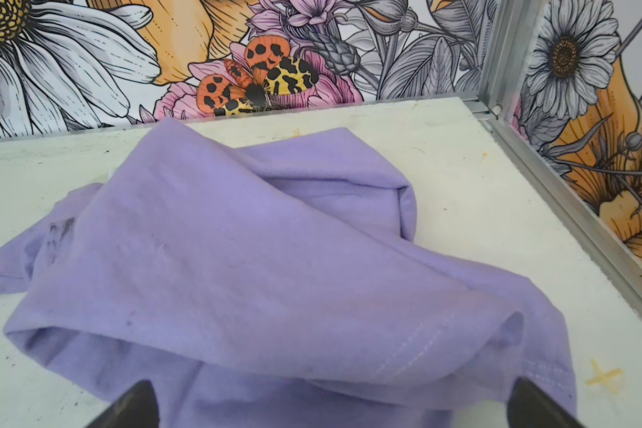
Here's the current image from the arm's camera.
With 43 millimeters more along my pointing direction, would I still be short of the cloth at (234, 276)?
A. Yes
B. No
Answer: A
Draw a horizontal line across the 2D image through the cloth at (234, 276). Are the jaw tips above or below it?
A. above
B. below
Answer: B
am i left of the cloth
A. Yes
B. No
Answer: B
